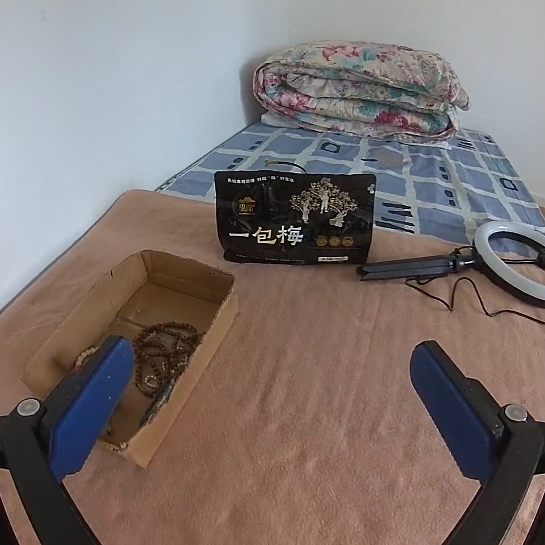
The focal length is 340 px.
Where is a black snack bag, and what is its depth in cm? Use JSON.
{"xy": [273, 217], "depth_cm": 49.8}
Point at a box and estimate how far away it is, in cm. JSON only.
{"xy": [152, 288], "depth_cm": 47.9}
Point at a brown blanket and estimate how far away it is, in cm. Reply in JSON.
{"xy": [303, 452], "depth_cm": 28.7}
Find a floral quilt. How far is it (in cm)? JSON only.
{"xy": [388, 92], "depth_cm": 98.1}
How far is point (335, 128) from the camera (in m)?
1.106
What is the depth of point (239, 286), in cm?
49.4
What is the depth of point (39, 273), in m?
0.515
